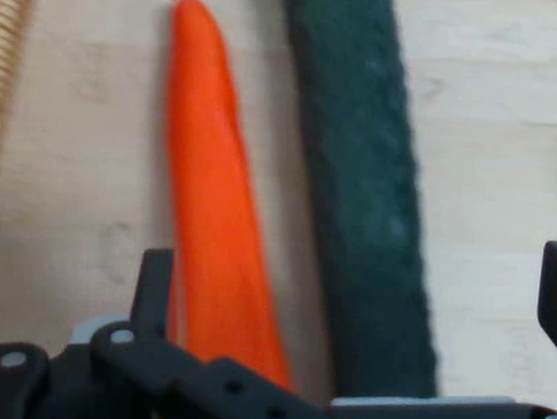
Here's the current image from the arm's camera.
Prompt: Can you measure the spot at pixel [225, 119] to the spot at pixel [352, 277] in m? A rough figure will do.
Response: 0.07

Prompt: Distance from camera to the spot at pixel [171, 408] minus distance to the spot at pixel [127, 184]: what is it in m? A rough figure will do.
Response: -0.17

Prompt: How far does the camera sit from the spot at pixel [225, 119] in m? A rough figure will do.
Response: 0.28

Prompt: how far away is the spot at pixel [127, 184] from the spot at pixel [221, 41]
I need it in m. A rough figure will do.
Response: 0.06

